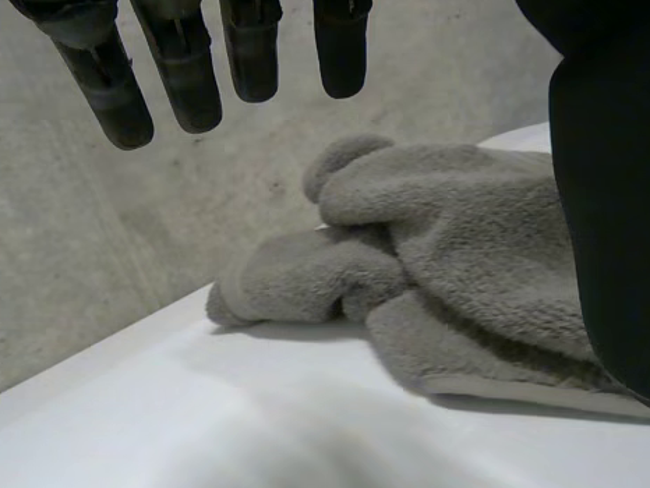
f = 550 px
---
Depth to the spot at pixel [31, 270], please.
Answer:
approximately 611 mm
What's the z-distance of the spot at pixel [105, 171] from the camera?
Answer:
approximately 651 mm
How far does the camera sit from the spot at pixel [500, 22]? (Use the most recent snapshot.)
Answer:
approximately 973 mm
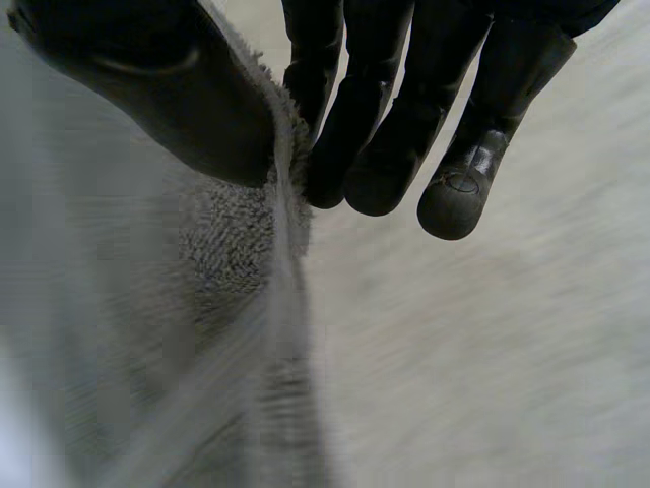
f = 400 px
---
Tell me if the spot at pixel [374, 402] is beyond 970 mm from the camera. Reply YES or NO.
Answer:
NO
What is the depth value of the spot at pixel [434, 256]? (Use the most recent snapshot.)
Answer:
approximately 567 mm
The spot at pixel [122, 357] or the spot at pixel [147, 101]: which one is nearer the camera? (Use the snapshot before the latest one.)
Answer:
the spot at pixel [122, 357]
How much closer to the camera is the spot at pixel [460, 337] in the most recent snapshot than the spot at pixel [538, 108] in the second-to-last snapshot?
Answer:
476 mm
